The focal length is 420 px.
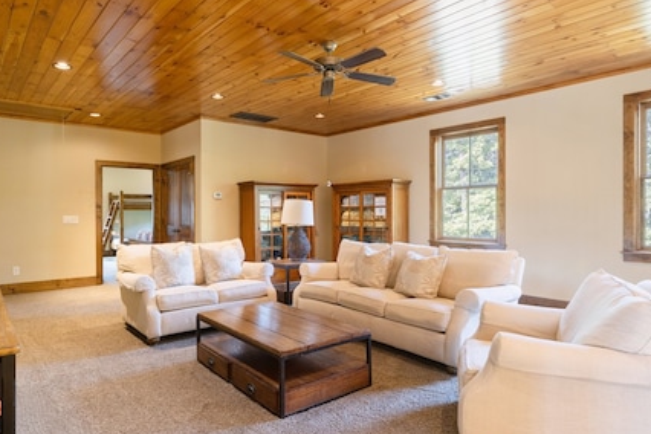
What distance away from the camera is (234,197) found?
639 centimetres

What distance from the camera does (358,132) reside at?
7190 millimetres

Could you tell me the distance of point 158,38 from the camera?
3362mm

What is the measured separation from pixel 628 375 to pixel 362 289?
237 centimetres

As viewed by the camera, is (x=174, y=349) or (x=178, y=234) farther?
(x=178, y=234)

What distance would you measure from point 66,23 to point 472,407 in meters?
3.68

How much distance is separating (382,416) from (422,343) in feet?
3.07

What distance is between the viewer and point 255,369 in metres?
2.78

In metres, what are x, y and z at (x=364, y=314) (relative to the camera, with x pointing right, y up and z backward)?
(0.34, -0.87, -3.81)

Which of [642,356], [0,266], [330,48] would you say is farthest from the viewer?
[0,266]

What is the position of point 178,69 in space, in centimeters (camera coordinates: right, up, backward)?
(-148, 147, -409)

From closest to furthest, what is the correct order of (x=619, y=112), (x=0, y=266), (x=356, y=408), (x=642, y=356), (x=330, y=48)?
(x=642, y=356) < (x=356, y=408) < (x=330, y=48) < (x=619, y=112) < (x=0, y=266)

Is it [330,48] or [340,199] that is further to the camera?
[340,199]

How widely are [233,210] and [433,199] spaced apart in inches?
117

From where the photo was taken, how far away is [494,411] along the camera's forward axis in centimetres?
203

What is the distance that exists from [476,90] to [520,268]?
8.16 feet

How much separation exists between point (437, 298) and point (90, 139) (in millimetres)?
5827

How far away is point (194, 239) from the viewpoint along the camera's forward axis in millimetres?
6190

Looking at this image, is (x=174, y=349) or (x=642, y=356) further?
(x=174, y=349)

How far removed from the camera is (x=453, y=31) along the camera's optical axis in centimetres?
348

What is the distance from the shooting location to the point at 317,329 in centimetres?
298

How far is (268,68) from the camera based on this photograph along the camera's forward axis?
4144 millimetres

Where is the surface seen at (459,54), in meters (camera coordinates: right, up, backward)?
(1.22, 1.50, -3.99)
